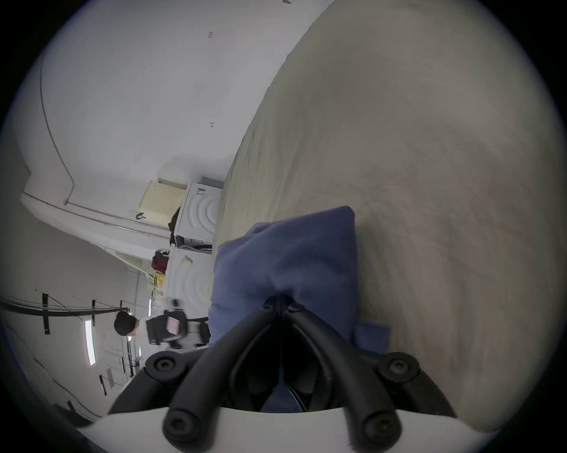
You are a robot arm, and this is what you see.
**Question:** Next: point [146, 191] or point [371, 209], which is closer to the camera?
**Answer:** point [371, 209]

**Question:** Depth estimate for point [236, 104], please. Round it.
**Answer:** approx. 89 cm

**Question:** depth from camera for point [229, 147]
Round it.
**Answer:** approx. 123 cm

